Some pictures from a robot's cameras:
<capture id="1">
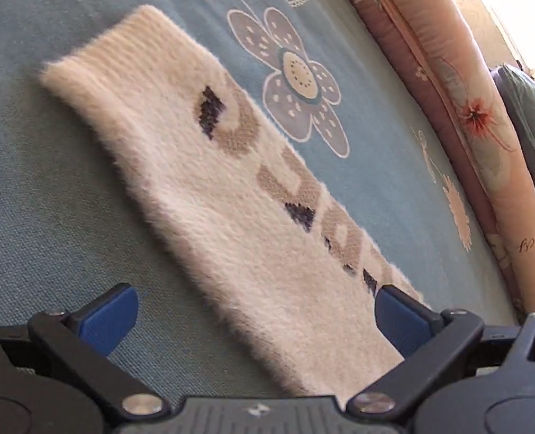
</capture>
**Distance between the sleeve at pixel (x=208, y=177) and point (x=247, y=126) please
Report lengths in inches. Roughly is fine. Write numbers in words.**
two inches

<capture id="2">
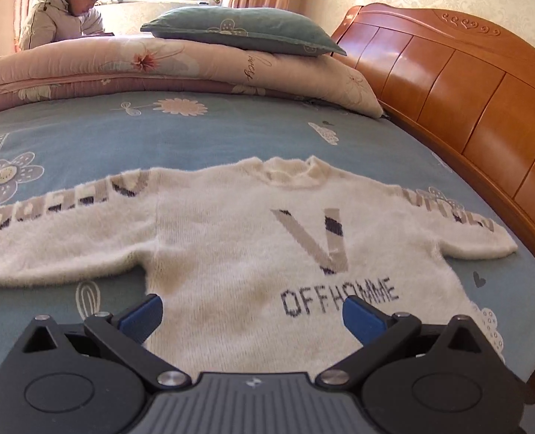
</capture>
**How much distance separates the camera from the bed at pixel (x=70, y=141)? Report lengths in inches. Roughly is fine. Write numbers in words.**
seventeen inches

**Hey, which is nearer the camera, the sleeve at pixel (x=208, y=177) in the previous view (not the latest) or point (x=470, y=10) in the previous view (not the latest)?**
the sleeve at pixel (x=208, y=177) in the previous view (not the latest)

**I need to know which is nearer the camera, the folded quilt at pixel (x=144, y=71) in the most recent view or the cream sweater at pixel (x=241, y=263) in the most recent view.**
the cream sweater

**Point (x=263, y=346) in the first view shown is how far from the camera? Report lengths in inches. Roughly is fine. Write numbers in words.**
seven inches

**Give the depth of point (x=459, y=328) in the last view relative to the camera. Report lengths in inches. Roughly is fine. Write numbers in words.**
three inches

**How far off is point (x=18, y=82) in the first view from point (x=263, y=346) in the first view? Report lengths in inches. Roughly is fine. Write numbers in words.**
seven inches

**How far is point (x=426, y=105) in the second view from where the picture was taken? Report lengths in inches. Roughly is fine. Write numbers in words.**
thirty-six inches

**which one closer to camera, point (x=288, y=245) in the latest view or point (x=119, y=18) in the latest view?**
point (x=288, y=245) in the latest view

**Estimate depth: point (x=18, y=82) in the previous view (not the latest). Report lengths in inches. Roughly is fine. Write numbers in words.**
six inches

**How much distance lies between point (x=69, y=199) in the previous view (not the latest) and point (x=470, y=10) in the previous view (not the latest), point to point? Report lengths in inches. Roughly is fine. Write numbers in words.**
ninety-four inches

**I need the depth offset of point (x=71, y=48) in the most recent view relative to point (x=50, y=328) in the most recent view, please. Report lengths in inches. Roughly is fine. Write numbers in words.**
nineteen inches

